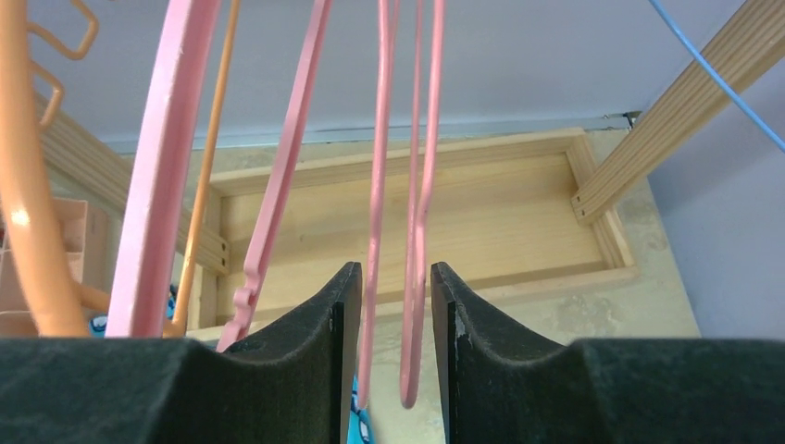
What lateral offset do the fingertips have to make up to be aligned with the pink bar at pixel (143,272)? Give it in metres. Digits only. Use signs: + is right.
-0.056

